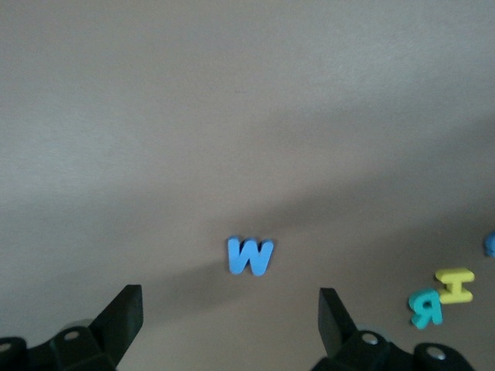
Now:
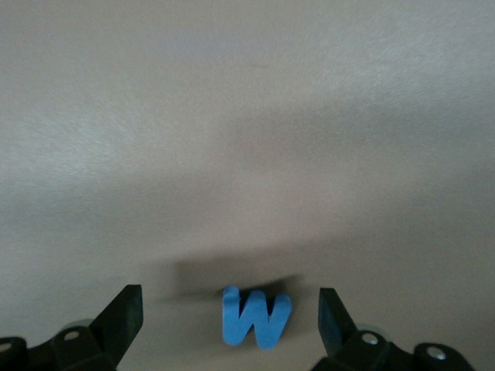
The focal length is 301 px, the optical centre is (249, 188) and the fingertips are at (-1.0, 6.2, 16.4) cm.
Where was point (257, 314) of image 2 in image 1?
[251, 252]
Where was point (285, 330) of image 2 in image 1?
[271, 260]
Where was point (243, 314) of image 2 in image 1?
[242, 252]
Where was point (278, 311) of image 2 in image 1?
[265, 250]
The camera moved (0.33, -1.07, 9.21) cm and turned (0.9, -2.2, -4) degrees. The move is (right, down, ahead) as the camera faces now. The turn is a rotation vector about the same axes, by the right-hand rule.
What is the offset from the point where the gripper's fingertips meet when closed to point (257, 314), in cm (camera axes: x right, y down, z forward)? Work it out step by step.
Match in image 1: (251, 252)
Lens distortion: small
With the camera's turn undone = (251, 252) rotated by (-0.9, 2.2, 4) degrees = (258, 257)
Shift in y = 257 - 314 = -57 px
Pixels from centre = 257 - 188 = 69 px
Depth = (focal length · move down - pixels from centre · move ahead) / shift = (301 · (-1.07) - 69 · 9.21) / (-57) = (-322.07 - 635.49) / (-57) = -957.56 / (-57) = 16.8 cm
Right of the camera = (x - centre x) · depth / focal length = (257 - 249) · 16.8 / 301 = 0.4 cm
Down from the camera = (y - centre y) · depth / focal length = (314 - 188) · 16.8 / 301 = 7.0 cm
Offset = (right, down, depth) - fingertips = (0.4, 7.0, 16.8) - (-1.0, 6.2, 16.4) = (1.4, 0.8, 0.4) cm
Between the fingers? yes
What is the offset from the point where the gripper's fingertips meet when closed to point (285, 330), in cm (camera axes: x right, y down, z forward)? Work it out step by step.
Match in image 1: (271, 260)
Lens distortion: small
With the camera's turn undone = (271, 260) rotated by (-0.9, 2.2, 4) degrees = (277, 267)
Shift in y = 267 - 330 = -63 px
Pixels from centre = 267 - 188 = 79 px
Depth = (focal length · move down - pixels from centre · move ahead) / shift = (301 · (-1.07) - 79 · 9.21) / (-63) = (-322.07 - 727.59) / (-63) = -1049.66 / (-63) = 16.7 cm
Right of the camera = (x - centre x) · depth / focal length = (285 - 249) · 16.7 / 301 = 2.0 cm
Down from the camera = (y - centre y) · depth / focal length = (330 - 188) · 16.7 / 301 = 7.9 cm
Offset = (right, down, depth) - fingertips = (2.0, 7.9, 16.7) - (-1.0, 6.2, 16.4) = (3.0, 1.7, 0.3) cm
Between the fingers? maybe
